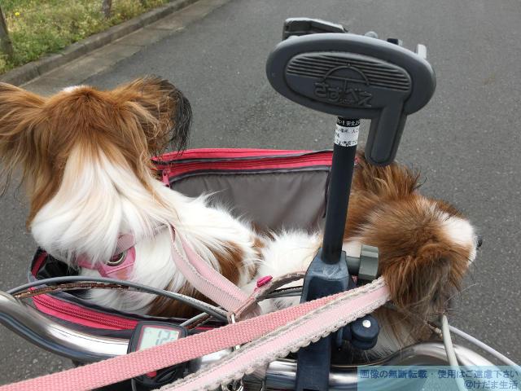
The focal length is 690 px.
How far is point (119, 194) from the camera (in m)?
0.874
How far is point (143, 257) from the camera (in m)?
0.888
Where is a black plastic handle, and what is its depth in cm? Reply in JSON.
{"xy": [354, 83], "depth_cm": 50.3}
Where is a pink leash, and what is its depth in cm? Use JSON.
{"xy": [207, 278], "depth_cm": 70.9}
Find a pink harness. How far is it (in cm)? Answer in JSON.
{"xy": [116, 261], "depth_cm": 87.3}
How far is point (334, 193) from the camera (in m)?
0.583
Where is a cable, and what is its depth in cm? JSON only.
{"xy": [132, 285], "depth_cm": 69.6}
